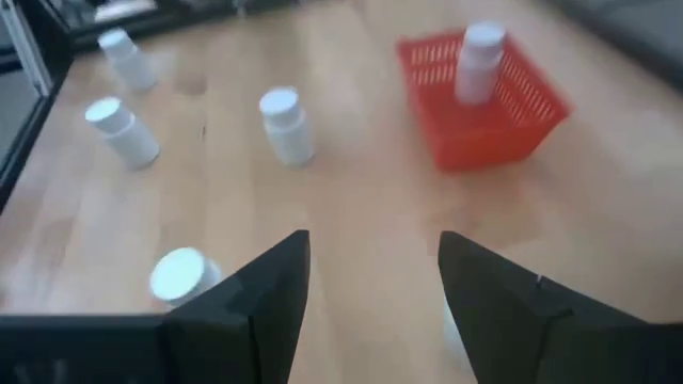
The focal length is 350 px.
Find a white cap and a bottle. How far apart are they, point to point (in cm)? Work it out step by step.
White cap: at (108, 113), depth ≈ 33.8 cm
Bottle: at (480, 58), depth ≈ 33.2 cm
Difference in the image plane ≈ 37.0 cm
Depth difference = 33.8 - 33.2 = 0.6 cm
Straight-line distance = √(difference in the image plane² + depth difference²) = √(37.0² + 0.6²) = 37.0 cm
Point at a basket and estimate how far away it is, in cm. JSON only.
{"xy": [487, 134], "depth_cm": 27.7}
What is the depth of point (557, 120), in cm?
27.3
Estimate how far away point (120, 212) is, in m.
0.35
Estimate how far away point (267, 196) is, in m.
0.34
